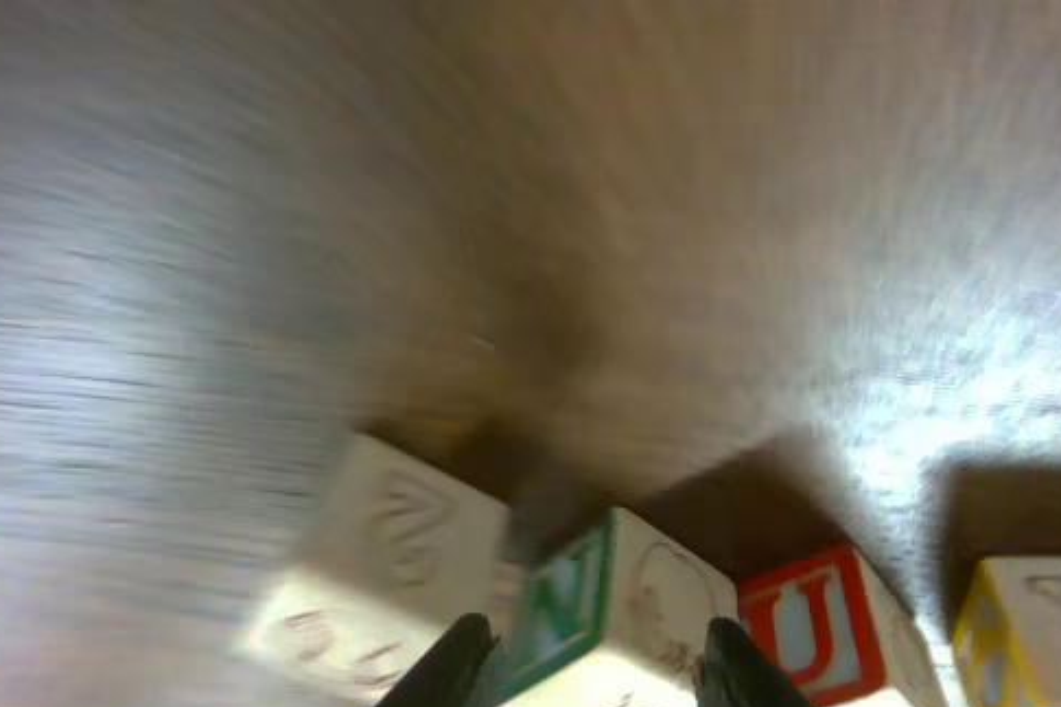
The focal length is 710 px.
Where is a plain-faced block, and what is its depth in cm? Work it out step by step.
Position in the image: (392, 570)
Edges: (328, 687), (447, 475)
Apparent size = √((447 - 328)² + (687 - 475)²) = 243 px
Real size ≈ 3.8 cm
Depth = focal length × real size / apparent size = 710 × 3.8 / 243 = 11.1 cm
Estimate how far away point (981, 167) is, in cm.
8.8
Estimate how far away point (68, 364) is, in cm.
12.1
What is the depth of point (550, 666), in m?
0.111
